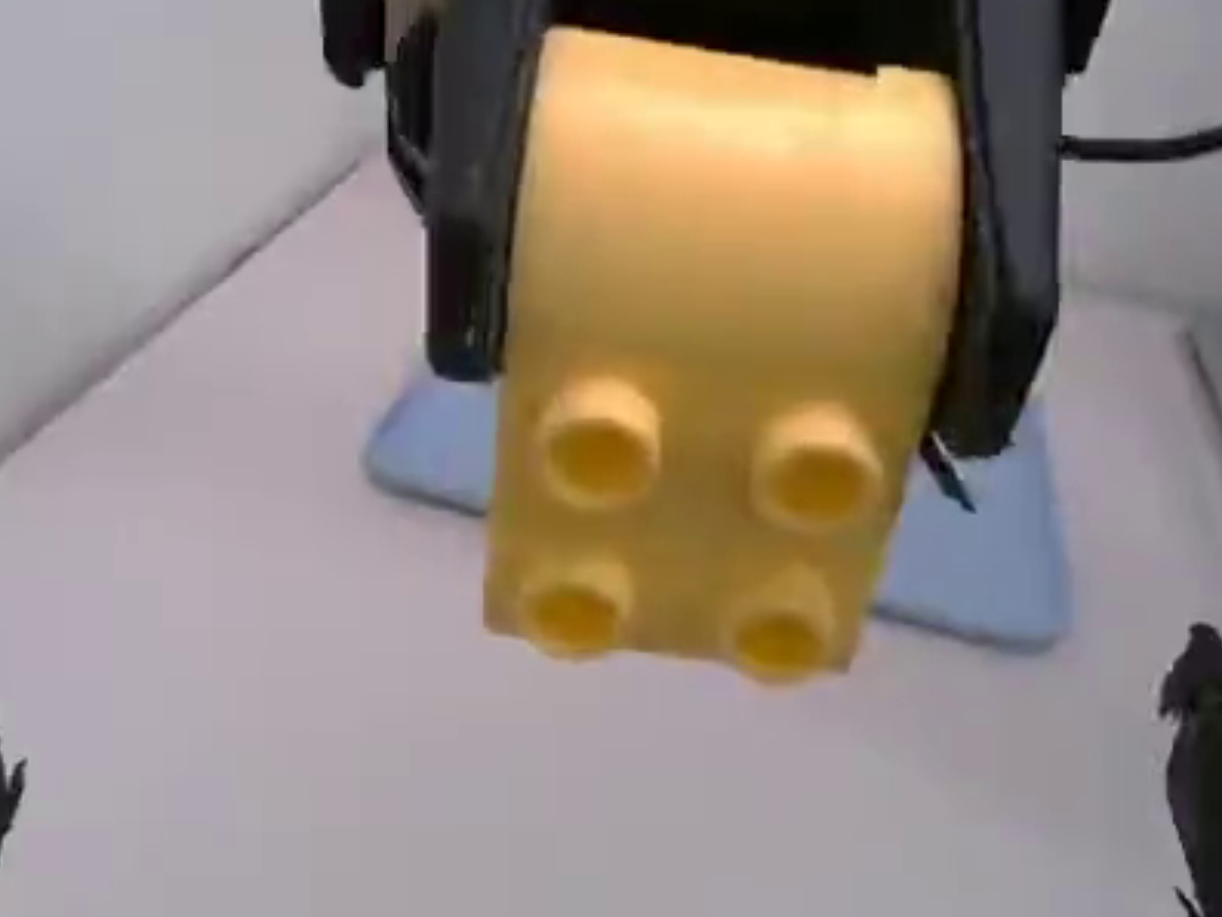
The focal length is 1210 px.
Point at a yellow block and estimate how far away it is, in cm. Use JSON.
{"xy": [737, 223], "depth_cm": 8.3}
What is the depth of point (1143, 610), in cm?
63.9
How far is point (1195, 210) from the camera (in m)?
0.913
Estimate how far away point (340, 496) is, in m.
0.645
